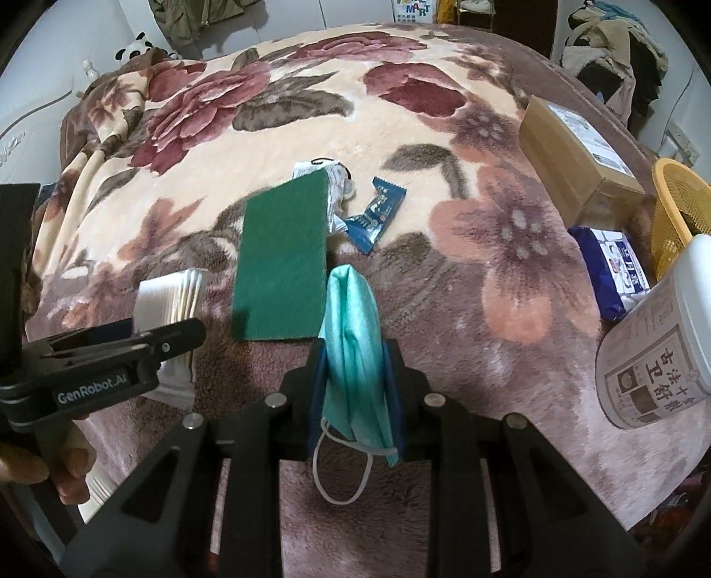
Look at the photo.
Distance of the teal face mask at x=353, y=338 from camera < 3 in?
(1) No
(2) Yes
1
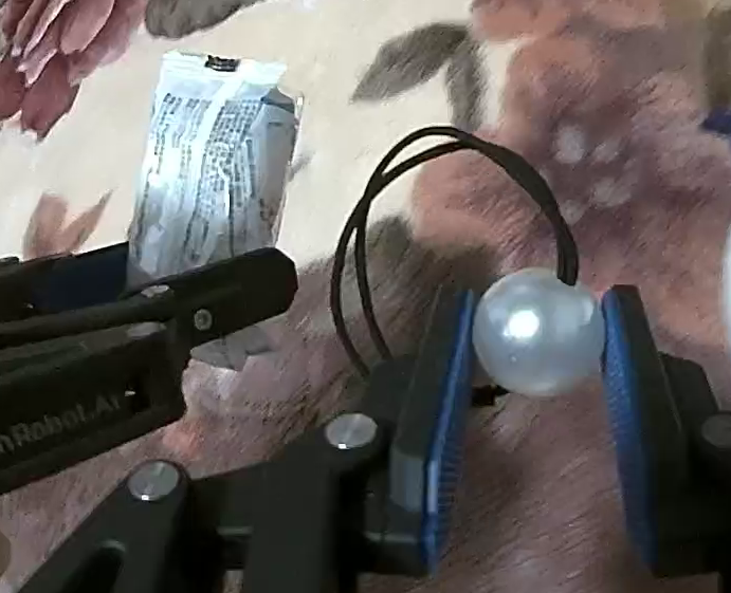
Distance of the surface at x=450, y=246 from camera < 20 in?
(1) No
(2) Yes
2
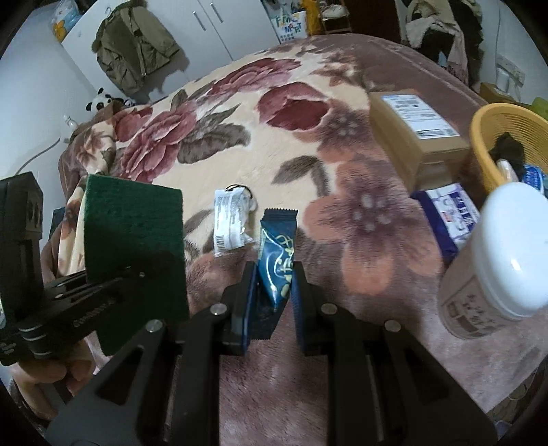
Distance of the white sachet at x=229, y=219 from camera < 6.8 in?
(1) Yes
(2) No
2
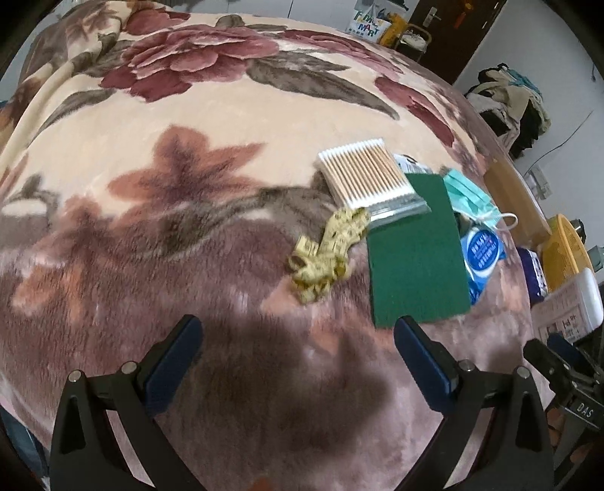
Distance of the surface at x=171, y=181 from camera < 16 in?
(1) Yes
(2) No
1
